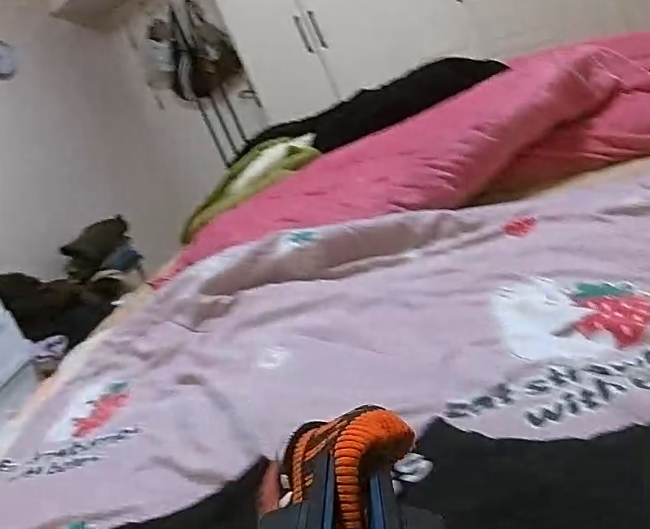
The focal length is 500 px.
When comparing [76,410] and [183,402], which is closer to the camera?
[183,402]

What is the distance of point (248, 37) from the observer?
2465 millimetres

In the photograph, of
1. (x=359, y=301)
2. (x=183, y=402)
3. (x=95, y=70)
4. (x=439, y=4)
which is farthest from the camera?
(x=95, y=70)

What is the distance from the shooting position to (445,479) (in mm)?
266

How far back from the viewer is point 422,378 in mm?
392

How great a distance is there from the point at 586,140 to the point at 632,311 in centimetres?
53.9

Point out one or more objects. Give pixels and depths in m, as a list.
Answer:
- black garment (559,520): 0.203 m
- pink strawberry blanket (641,267): 0.403 m

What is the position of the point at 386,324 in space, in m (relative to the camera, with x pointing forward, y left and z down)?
(0.492, -0.061, 0.059)

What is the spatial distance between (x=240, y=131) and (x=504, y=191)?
8.708 ft

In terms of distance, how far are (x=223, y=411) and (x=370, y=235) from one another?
1.079ft

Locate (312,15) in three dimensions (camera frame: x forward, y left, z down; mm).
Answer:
(2370, 76, -1294)

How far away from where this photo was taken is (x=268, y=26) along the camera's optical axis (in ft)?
7.965

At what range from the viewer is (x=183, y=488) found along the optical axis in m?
0.362

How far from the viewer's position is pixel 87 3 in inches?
105.79

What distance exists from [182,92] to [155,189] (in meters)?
0.671

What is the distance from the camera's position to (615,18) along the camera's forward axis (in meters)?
2.054

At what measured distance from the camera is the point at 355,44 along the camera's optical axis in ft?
7.861
